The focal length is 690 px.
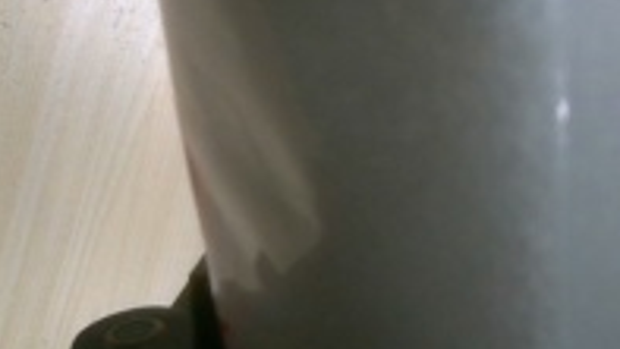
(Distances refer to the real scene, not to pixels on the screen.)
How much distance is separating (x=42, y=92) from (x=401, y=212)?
20.7cm

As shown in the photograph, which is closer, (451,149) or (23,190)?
(451,149)

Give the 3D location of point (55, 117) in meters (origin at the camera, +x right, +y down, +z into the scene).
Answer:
(-0.084, -0.019, 0.250)

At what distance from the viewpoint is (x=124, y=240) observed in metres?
0.321

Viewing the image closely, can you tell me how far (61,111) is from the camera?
0.828ft

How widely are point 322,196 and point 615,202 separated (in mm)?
26

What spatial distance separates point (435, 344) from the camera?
6.0 centimetres

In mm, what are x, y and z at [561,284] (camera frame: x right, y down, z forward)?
(22, 10, 57)

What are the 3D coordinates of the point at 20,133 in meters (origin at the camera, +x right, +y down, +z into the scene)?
(-0.090, -0.013, 0.236)

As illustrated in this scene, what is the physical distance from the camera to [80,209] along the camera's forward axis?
28.3cm

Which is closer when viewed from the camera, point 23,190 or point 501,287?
point 501,287

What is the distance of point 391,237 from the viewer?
59mm

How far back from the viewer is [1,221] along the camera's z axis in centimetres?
24.2

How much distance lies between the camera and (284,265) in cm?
6.5

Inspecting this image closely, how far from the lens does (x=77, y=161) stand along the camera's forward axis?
0.269 m

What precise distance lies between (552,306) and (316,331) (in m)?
0.022

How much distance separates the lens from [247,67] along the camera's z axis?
0.203 ft

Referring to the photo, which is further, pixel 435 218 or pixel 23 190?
pixel 23 190

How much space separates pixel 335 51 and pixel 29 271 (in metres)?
0.235

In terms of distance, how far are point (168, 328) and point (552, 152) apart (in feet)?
0.152
